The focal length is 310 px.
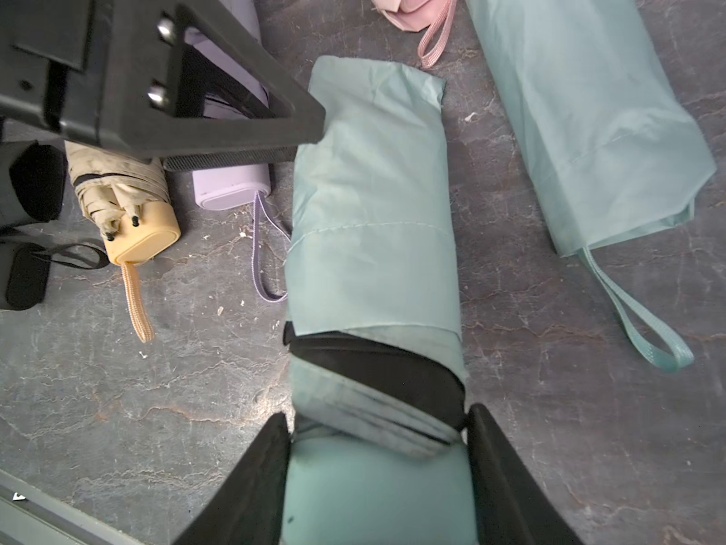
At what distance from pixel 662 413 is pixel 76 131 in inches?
11.02

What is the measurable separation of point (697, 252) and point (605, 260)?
42mm

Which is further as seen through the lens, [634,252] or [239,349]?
[239,349]

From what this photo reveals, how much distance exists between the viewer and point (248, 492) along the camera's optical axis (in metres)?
0.07

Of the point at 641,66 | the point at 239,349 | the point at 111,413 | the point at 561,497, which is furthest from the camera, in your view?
the point at 111,413

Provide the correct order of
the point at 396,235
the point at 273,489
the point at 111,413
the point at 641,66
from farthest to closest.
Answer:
the point at 111,413 > the point at 641,66 > the point at 396,235 > the point at 273,489

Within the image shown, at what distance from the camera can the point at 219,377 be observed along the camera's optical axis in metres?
0.22

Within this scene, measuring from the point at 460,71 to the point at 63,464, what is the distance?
410 mm

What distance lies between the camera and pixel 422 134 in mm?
148

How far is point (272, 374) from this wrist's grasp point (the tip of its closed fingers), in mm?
134

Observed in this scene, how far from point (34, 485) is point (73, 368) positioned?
0.09m

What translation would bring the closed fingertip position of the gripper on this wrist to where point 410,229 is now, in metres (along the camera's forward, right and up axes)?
(0.015, 0.015, 0.063)

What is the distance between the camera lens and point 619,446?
15.6 cm

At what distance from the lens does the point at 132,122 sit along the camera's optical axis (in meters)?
0.11

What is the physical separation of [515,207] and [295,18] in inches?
8.68

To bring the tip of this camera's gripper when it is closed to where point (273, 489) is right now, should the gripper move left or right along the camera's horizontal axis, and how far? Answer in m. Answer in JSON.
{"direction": "left", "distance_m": 0.026}

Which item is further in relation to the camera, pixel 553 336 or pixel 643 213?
pixel 553 336

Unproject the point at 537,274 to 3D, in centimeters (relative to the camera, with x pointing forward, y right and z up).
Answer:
(17.5, 10.2, -0.1)

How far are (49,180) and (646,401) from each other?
48.5cm

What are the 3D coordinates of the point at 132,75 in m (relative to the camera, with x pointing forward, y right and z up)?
(0.109, -0.082, 0.066)

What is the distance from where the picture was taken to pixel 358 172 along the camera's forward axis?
125mm

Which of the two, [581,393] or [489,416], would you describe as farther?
[581,393]

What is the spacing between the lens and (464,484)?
0.08m

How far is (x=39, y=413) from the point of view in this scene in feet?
0.88

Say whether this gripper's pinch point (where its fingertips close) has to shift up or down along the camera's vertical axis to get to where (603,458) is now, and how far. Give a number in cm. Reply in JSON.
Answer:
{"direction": "down", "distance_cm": 4.2}

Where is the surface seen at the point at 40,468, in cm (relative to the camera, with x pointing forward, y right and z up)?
(26.0, -26.3, -14.9)

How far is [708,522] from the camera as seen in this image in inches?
5.67
